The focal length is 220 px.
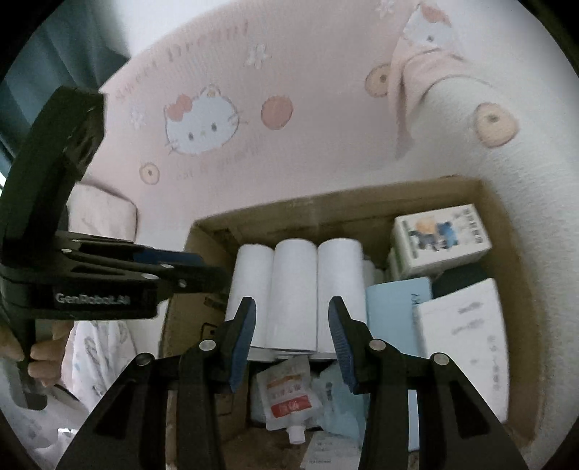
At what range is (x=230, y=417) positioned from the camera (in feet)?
0.621

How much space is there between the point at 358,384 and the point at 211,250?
22.1 centimetres

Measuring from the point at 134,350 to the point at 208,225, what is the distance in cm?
30.2

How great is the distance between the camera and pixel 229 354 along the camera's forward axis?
0.074 meters

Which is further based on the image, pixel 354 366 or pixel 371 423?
pixel 354 366

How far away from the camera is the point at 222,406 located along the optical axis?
186 mm

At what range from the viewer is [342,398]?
0.158m

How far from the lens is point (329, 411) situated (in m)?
0.159

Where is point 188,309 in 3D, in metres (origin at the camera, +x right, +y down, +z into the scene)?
(-0.101, 0.073, 0.197)

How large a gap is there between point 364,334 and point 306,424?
0.550 feet

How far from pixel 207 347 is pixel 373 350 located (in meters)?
0.063

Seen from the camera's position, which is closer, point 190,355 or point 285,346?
point 190,355

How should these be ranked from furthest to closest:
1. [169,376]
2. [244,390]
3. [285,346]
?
1. [244,390]
2. [285,346]
3. [169,376]

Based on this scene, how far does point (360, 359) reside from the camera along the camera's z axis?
7.0 cm

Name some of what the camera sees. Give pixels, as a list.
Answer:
- cardboard box (507, 289)
- light-blue flat box (391, 303)
- pink cartoon-cat bedcover (308, 72)

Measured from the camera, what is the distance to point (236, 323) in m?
0.091

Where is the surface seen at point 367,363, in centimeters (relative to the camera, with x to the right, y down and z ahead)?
(2.9, 4.7, 6.8)

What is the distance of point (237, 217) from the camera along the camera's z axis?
229 mm
